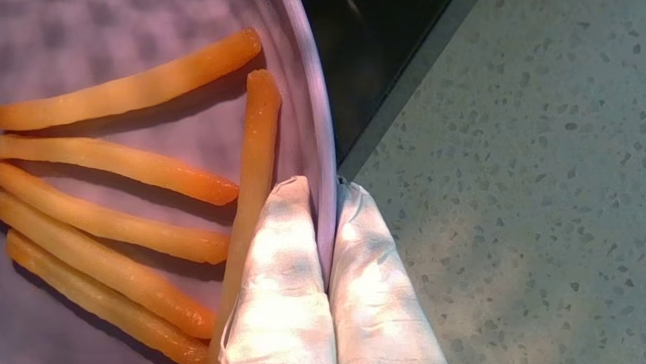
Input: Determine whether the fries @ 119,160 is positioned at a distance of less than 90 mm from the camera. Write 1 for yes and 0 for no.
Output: 0
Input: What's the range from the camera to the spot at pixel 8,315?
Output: Approximately 182 mm.
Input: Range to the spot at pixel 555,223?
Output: Approximately 191 mm.
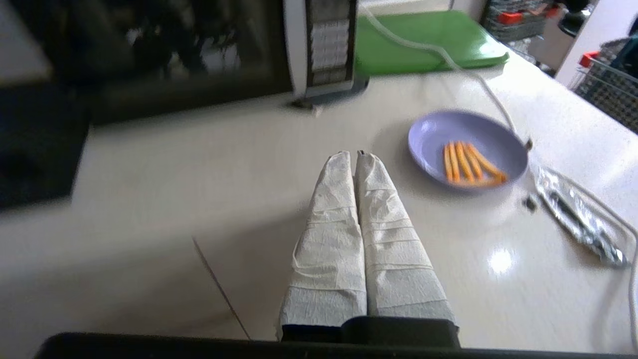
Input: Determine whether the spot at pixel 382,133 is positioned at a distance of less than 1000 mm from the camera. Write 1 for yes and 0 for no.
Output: 1
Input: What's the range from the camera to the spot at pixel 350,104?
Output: Approximately 636 mm.
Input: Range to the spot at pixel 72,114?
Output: Approximately 607 mm.
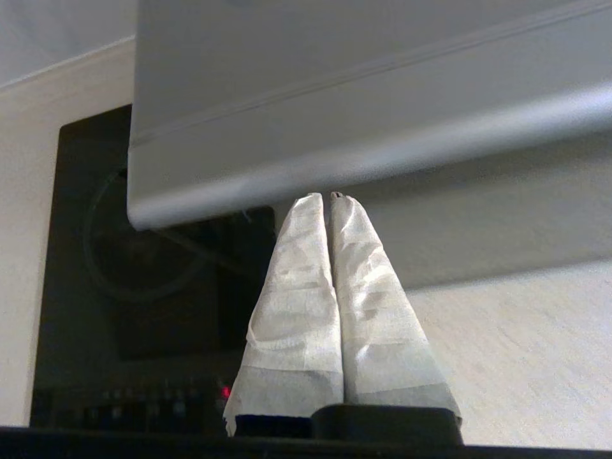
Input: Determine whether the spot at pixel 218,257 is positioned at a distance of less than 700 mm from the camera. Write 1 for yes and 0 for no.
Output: 1
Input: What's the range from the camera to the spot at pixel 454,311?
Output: Approximately 376 mm.
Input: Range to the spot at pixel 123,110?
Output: Approximately 510 mm.
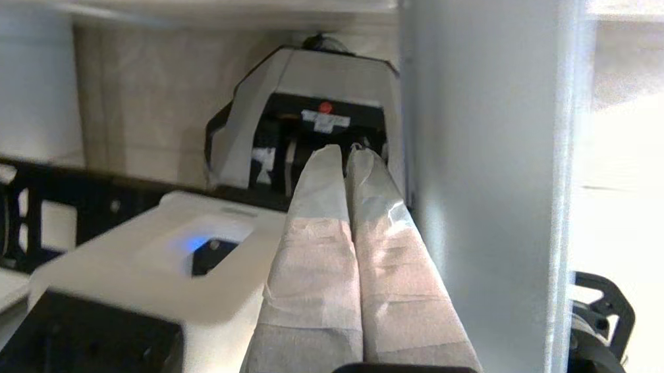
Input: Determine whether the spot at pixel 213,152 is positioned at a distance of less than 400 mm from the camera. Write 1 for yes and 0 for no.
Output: 0
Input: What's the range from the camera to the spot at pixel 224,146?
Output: Approximately 973 mm.
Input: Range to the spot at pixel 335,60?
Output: Approximately 936 mm.
